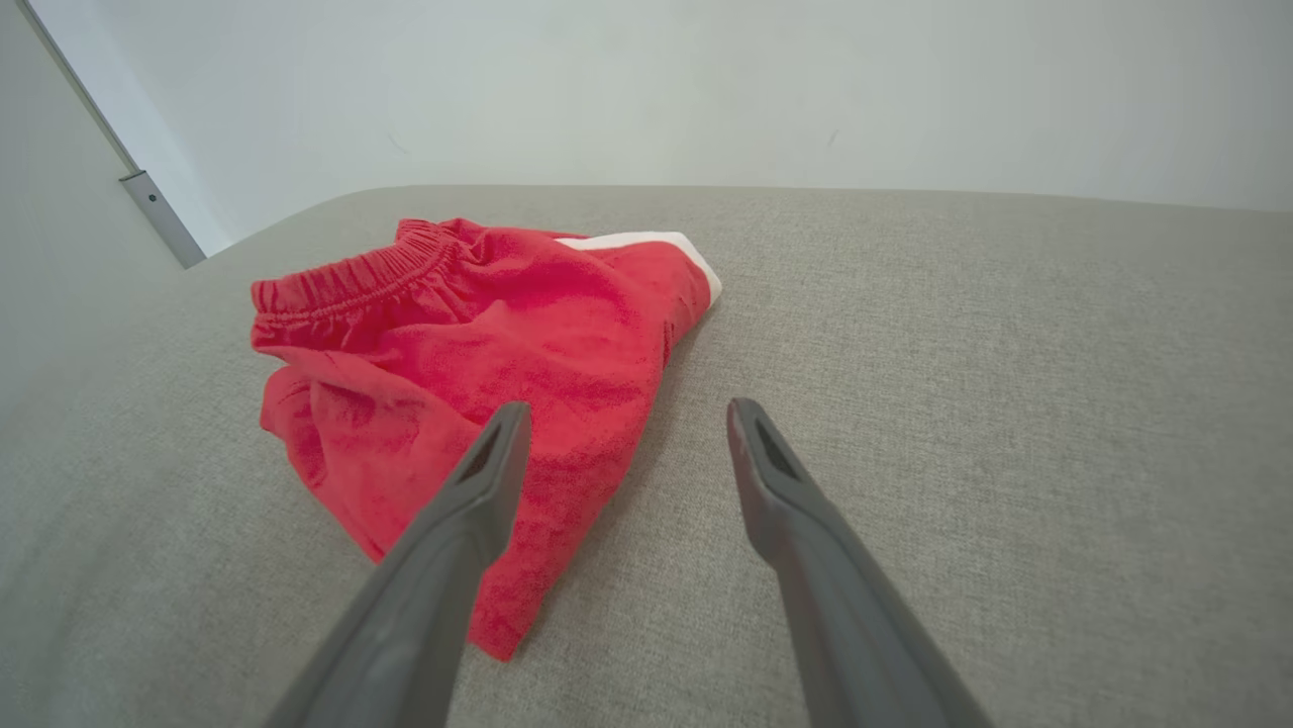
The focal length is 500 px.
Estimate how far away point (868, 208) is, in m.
0.325
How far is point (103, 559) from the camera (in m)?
0.201
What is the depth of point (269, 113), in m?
0.739
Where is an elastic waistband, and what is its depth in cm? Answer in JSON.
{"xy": [311, 294], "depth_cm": 18.0}
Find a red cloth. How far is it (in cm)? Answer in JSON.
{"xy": [361, 395], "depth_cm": 17.3}
